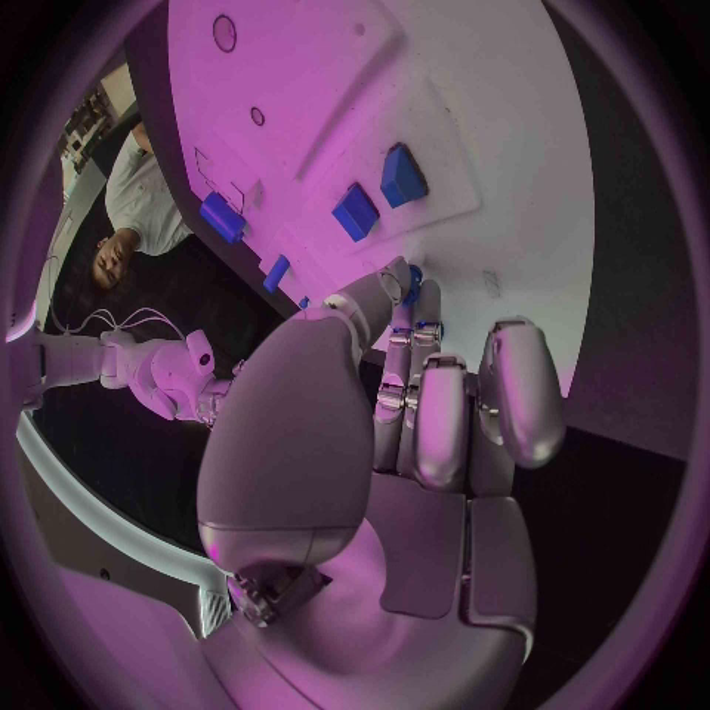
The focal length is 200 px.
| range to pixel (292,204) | 154 millimeters |
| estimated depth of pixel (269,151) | 110 millimeters |
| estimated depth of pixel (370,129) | 72 millimeters |
